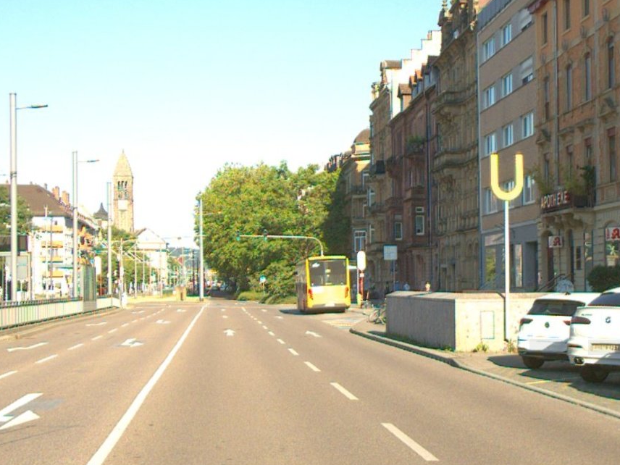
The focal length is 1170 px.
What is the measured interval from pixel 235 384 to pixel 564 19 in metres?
41.7

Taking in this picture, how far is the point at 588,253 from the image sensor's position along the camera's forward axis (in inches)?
2098

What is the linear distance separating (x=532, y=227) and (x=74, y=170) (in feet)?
84.1

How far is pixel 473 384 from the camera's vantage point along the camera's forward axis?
1904cm

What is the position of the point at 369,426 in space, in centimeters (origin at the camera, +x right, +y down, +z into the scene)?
(66, 208, 1311)

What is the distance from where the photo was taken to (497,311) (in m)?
27.5

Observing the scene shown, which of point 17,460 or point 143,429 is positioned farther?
point 143,429

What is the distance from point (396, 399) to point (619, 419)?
134 inches

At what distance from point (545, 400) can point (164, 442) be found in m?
6.64

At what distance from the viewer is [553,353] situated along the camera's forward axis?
2228 centimetres

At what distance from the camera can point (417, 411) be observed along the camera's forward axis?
14728 millimetres

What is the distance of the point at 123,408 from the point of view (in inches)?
588

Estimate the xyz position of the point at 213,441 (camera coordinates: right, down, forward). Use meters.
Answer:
(-0.97, 1.99, 11.64)

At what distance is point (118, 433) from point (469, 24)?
6799cm

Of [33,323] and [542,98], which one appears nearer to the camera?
[33,323]

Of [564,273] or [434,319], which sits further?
[564,273]

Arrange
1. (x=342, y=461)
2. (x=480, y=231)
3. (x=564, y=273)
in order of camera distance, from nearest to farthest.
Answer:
(x=342, y=461)
(x=564, y=273)
(x=480, y=231)

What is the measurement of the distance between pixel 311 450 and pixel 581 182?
42.5 metres

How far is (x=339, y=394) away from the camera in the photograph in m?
17.2

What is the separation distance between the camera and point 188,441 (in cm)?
1160

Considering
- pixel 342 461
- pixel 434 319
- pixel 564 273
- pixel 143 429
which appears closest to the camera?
pixel 342 461

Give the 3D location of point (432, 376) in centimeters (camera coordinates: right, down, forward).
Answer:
(220, 246, 2080)

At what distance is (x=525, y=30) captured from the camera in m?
63.0
